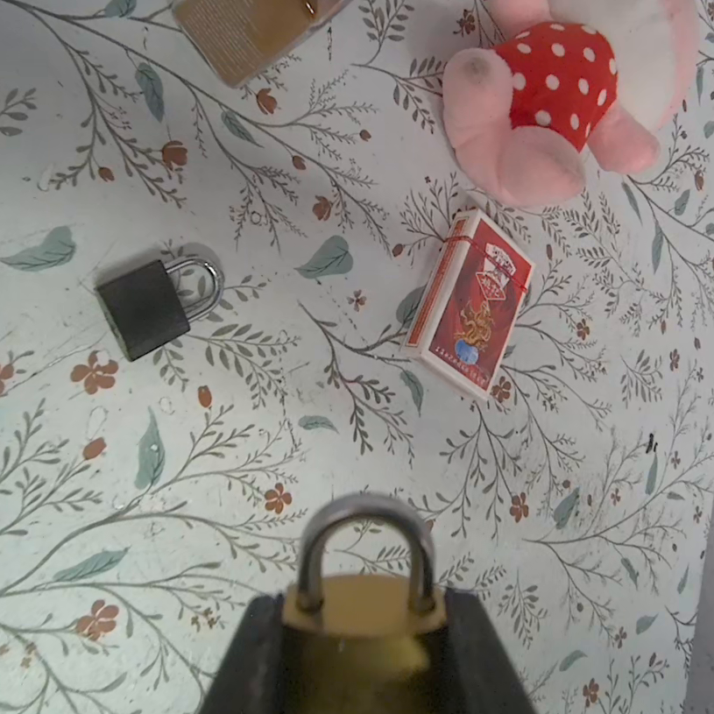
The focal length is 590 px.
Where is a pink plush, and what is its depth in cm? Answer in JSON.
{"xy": [584, 79], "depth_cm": 32.1}
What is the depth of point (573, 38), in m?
0.327
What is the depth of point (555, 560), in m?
0.412
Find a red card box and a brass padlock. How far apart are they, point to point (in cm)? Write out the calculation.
Red card box: at (474, 293), depth ≈ 33.9 cm
Brass padlock: at (363, 622), depth ≈ 8.3 cm
Offset in the image plane ≈ 7.6 cm
Depth offset = 33.9 - 8.3 = 25.6 cm
Distance = √(offset in the image plane² + depth offset²) = √(7.6² + 25.6²) = 26.7 cm
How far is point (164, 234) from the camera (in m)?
0.260
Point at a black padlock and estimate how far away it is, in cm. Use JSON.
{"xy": [146, 308], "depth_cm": 24.5}
